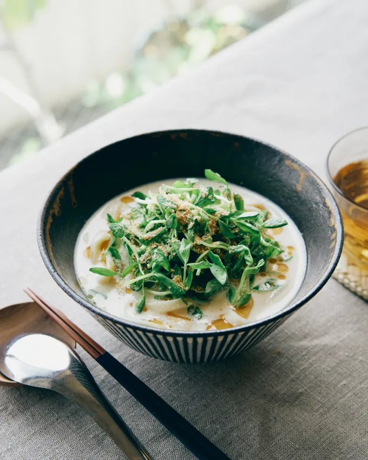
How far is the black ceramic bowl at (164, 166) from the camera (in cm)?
50.2
